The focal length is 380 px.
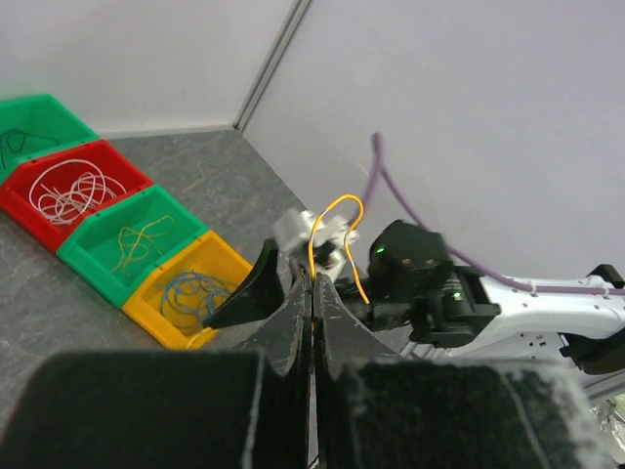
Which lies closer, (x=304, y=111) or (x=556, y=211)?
(x=556, y=211)

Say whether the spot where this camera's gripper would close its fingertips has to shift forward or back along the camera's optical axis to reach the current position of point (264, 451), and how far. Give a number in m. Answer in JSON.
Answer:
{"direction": "back", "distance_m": 0.109}

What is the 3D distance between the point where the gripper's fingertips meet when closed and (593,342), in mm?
474

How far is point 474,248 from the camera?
0.816 meters

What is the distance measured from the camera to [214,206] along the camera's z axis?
2.640ft

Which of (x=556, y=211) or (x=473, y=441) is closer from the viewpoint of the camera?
(x=473, y=441)

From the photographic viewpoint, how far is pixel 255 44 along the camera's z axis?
0.890 meters

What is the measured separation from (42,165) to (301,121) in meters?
0.581

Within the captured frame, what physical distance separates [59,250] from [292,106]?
0.637m

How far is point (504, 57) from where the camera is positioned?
693 millimetres

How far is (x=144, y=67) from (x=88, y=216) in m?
0.358

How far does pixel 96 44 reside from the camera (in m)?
0.639

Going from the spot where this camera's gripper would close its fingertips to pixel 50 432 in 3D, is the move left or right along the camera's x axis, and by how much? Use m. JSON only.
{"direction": "left", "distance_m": 0.019}

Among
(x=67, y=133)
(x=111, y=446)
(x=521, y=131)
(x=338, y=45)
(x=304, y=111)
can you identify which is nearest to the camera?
(x=111, y=446)

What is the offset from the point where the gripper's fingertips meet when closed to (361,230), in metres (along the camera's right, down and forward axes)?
(0.109, -0.033, 0.800)

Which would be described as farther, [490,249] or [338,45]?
[338,45]

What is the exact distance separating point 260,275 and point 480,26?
638mm

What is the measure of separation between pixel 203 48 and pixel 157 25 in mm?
121

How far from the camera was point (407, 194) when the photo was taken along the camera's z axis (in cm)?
86.6

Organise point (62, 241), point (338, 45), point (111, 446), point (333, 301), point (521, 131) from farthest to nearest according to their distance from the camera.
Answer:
point (338, 45), point (521, 131), point (62, 241), point (333, 301), point (111, 446)

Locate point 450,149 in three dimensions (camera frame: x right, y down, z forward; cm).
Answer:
(27.3, -17.7, 78.9)

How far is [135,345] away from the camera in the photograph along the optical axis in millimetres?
540

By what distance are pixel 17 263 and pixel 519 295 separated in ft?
2.114

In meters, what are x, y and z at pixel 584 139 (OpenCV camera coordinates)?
(0.462, -0.167, 0.658)

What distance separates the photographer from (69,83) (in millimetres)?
660

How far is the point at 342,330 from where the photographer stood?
91mm

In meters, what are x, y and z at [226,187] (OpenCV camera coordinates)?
(-0.209, -0.109, 0.864)
